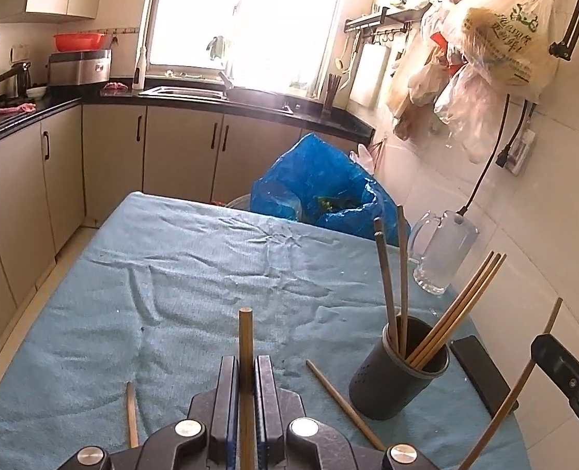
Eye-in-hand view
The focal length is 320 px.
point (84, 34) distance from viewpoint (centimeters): 127.3
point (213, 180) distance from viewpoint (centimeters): 155.4
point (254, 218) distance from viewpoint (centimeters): 62.6
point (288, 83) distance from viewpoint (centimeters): 191.6
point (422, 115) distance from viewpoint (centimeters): 101.1
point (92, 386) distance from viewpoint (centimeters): 24.4
